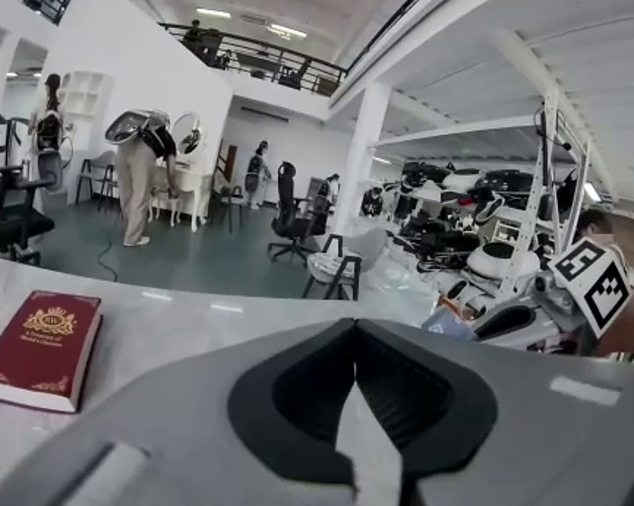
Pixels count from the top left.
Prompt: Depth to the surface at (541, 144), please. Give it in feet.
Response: 1.8

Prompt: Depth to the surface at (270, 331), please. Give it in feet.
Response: 1.7

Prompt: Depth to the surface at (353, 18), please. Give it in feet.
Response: 13.4

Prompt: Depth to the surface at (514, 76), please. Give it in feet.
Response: 4.1

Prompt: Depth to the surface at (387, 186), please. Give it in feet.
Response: 5.4

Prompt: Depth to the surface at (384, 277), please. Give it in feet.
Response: 7.3

